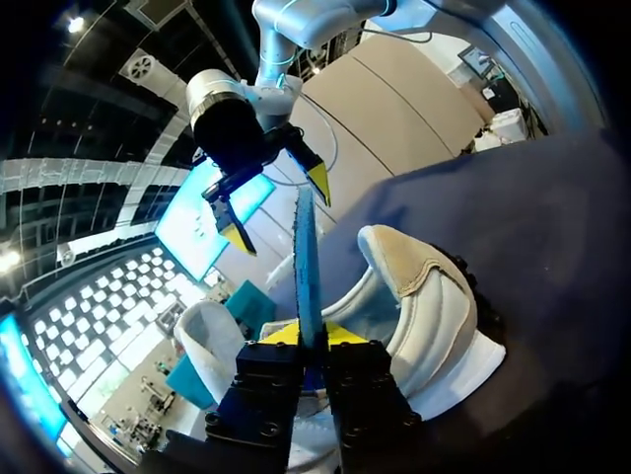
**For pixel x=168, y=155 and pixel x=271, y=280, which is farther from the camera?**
Pixel x=168, y=155.

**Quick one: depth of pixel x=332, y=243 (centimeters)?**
74cm.

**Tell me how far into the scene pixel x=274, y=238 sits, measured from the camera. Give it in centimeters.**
232cm.

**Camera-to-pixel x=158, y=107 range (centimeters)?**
285cm.

